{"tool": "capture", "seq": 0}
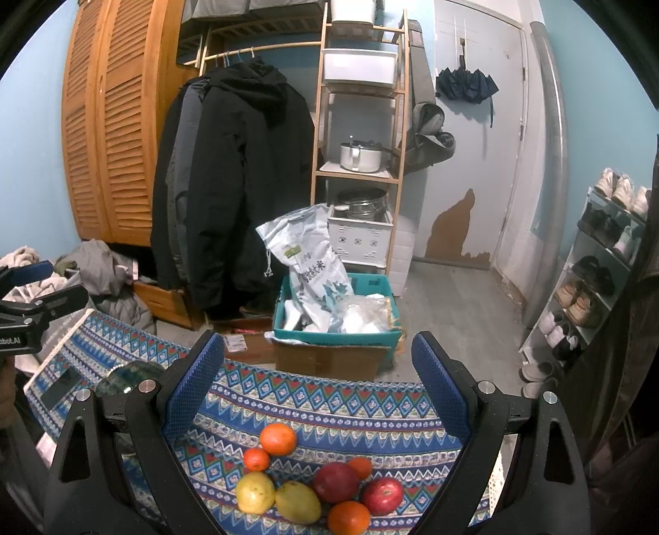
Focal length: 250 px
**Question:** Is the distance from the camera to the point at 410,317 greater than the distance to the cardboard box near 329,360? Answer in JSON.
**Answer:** {"value": true}

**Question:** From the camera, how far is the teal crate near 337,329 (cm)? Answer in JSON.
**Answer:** {"value_cm": 67.6}

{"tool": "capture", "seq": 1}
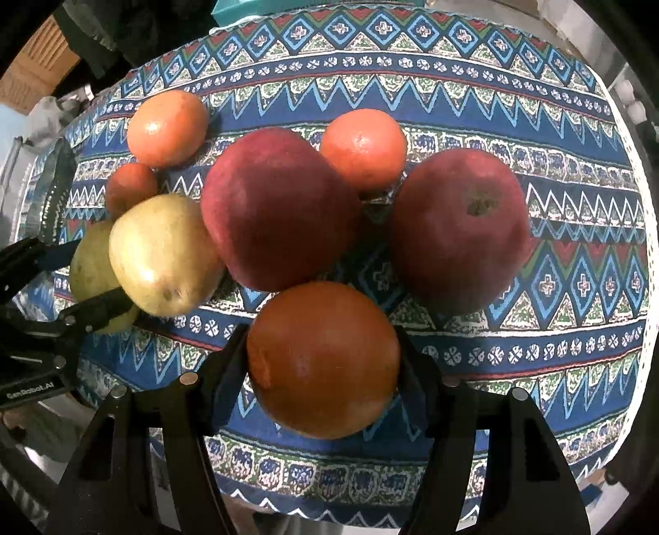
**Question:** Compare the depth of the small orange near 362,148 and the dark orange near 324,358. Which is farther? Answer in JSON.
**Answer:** {"value": "small orange"}

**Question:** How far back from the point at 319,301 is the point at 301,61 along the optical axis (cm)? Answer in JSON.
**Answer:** {"value_cm": 6.8}

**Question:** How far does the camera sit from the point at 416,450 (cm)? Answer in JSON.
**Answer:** {"value_cm": 10.3}

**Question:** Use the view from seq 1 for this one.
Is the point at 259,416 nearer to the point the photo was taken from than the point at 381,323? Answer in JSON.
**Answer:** {"value": false}

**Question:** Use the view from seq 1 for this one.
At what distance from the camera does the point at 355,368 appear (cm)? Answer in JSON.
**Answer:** {"value_cm": 7.6}

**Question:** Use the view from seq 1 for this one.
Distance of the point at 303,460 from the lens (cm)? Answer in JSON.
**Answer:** {"value_cm": 10.7}

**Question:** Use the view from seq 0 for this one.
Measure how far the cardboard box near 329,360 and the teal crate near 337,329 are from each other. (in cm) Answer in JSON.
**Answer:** {"value_cm": 10.2}

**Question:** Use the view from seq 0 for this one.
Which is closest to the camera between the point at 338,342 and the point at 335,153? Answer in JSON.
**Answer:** {"value": "point at 338,342"}

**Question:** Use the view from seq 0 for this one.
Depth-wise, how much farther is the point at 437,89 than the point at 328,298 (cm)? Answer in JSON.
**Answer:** {"value_cm": 41.3}

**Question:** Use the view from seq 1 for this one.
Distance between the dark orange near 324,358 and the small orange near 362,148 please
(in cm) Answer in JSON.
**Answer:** {"value_cm": 8.8}

